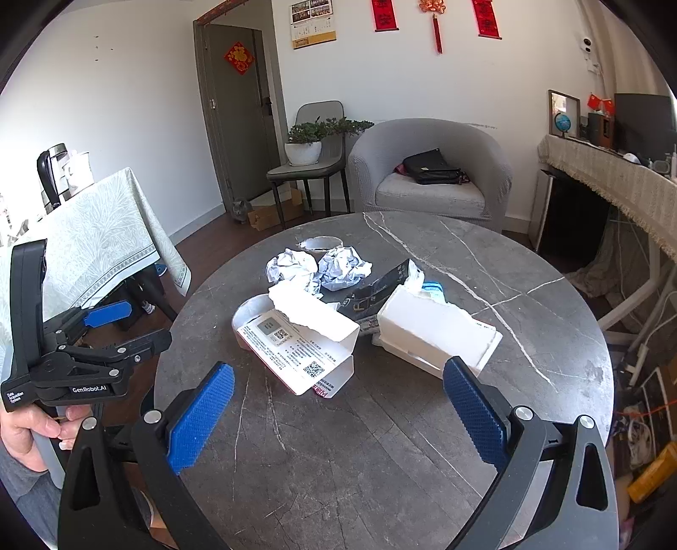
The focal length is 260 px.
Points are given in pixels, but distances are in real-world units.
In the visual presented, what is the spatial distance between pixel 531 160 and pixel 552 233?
1.532 feet

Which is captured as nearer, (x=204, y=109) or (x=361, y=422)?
(x=361, y=422)

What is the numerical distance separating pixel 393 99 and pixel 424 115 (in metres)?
0.212

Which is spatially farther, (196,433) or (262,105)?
(262,105)

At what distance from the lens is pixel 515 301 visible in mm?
228

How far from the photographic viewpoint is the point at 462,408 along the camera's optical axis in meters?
0.081

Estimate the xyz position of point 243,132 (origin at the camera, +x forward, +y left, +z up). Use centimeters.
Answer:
(216.3, 95.0, 153.7)

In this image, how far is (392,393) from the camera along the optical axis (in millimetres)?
172

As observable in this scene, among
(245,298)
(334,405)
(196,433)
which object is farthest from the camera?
(245,298)

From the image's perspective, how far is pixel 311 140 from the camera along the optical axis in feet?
4.012

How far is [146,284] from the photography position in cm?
68.6

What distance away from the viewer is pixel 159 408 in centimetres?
16.6

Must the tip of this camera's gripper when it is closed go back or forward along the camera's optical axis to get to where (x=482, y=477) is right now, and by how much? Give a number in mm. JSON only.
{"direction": "back", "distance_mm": 21}

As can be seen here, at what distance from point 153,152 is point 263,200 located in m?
1.206

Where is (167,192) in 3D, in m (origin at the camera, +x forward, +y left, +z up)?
(1.696, 1.398, 0.760)

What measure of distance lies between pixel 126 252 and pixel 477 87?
1.801 metres

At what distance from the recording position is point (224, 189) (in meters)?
2.213

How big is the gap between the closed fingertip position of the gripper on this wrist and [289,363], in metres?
0.052

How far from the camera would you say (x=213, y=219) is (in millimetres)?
2196

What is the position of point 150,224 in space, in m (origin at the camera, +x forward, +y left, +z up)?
(0.575, 0.524, 0.172)

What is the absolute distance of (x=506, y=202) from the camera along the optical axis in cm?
86.2

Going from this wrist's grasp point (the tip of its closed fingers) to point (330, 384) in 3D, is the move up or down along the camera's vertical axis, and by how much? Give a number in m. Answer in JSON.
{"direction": "down", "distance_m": 0.037}

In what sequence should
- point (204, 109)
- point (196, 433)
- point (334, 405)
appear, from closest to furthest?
point (196, 433) → point (334, 405) → point (204, 109)

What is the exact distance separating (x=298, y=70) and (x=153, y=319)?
5.886ft

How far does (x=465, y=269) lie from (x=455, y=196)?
829 mm

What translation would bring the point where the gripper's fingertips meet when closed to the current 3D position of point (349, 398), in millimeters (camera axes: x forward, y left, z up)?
(44, -7, -45)

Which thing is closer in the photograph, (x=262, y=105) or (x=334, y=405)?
(x=334, y=405)
